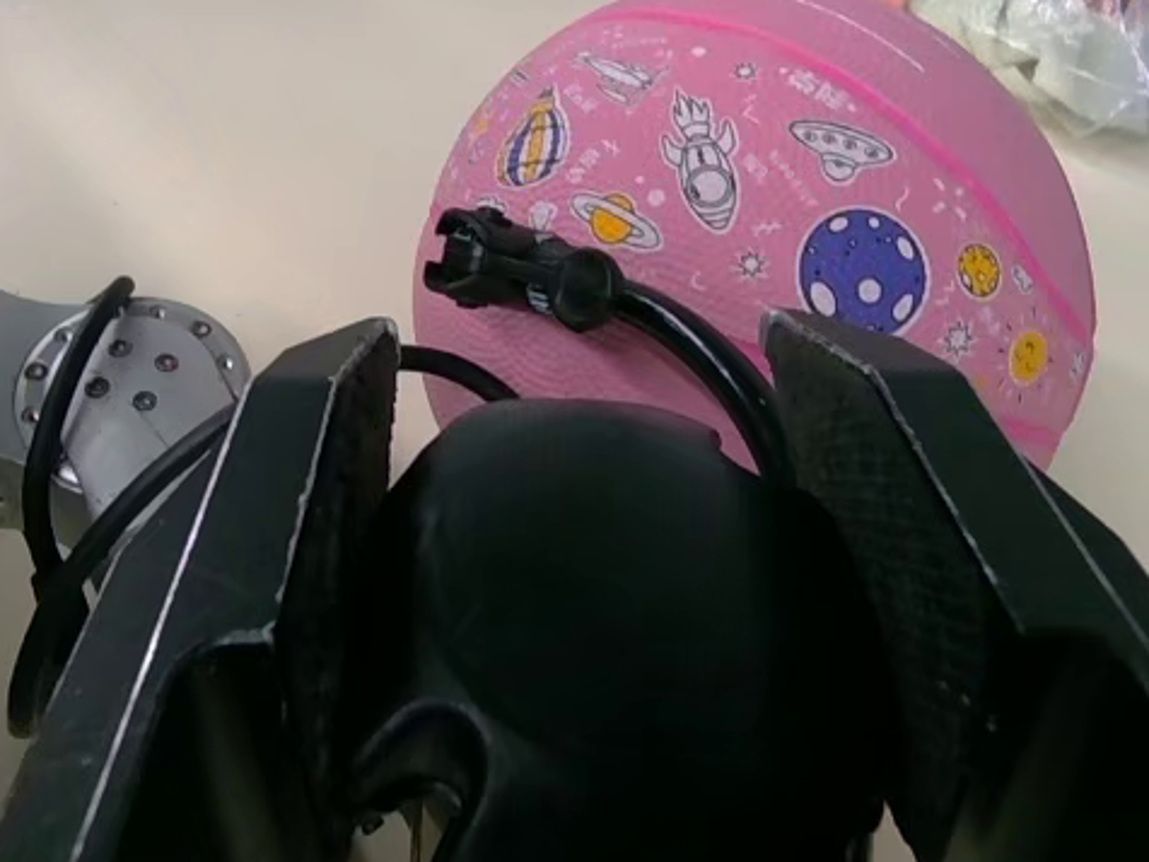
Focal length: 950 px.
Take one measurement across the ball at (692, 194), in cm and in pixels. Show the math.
Actual size ≈ 15.8 cm
Edges: (467, 127), (1094, 315)
Apparent size = √((1094 − 467)² + (315 − 127)²) = 655 px
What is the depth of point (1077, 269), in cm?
21.9
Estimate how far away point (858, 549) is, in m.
0.075
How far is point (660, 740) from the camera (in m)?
0.060
